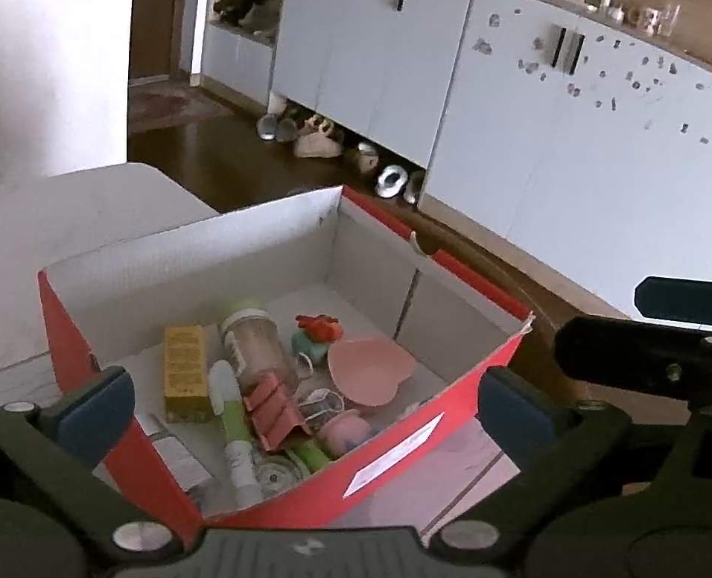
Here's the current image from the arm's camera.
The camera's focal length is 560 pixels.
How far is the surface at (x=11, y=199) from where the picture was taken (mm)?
I'd estimate 534 millimetres.
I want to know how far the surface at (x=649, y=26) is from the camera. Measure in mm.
Looks like 1599 millimetres.
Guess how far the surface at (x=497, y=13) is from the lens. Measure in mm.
Close to 1695 millimetres.
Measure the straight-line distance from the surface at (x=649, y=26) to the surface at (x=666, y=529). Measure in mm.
2050 millimetres
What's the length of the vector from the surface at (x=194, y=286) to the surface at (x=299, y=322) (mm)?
It comes to 87 millimetres.
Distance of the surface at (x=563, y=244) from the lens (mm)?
Approximately 1873 millimetres.
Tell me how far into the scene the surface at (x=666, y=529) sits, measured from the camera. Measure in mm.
59 millimetres, roughly.
